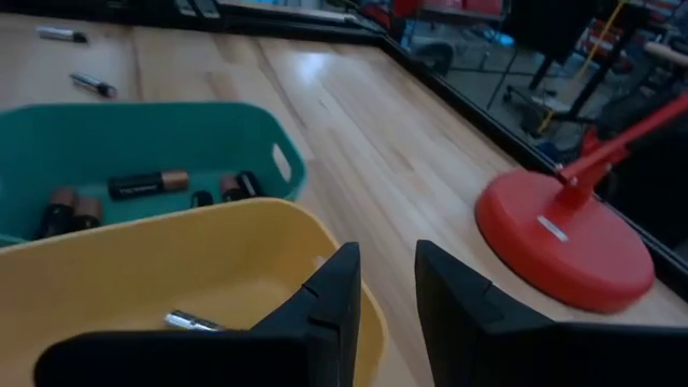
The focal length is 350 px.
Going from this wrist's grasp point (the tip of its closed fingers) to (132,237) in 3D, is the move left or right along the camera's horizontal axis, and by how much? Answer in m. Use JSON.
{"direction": "left", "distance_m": 0.106}

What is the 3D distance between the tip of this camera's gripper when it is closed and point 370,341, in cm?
5.5

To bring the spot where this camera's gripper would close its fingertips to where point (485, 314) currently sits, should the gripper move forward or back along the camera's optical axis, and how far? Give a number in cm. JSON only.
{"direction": "back", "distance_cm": 4.6}

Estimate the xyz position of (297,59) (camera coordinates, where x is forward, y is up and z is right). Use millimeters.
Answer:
(498, 193, -71)

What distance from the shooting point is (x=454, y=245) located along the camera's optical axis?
0.932 feet

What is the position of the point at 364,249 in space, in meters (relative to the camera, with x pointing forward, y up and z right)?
(0.257, -0.040, 0.013)

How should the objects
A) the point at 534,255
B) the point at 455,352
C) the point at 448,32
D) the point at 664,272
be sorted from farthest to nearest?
the point at 448,32 > the point at 664,272 > the point at 534,255 > the point at 455,352

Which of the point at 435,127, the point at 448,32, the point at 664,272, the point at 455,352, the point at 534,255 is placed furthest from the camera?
the point at 448,32

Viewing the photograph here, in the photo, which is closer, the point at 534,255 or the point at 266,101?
the point at 534,255

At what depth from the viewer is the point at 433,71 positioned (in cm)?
54.6

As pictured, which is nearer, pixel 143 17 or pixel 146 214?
pixel 146 214

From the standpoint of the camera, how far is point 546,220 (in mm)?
293

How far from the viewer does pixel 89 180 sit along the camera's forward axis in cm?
22.8

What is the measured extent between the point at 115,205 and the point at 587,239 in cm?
35.5

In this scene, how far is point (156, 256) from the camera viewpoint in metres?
0.17

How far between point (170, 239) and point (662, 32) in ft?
10.65

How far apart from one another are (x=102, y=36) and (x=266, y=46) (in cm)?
19.7

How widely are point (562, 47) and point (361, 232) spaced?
347.4 centimetres

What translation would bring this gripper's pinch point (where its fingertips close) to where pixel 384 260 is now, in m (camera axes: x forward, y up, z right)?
(0.144, -0.029, 0.016)

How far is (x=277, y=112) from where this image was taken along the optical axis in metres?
0.37

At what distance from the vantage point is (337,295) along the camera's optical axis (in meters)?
0.07

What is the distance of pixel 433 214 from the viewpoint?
30.8 cm

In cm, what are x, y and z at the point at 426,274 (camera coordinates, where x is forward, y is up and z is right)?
(8.5, -1.9, 1.9)

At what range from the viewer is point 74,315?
0.16m

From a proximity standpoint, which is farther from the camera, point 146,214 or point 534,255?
point 534,255

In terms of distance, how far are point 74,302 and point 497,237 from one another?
279 millimetres

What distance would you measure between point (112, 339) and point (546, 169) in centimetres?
44.2
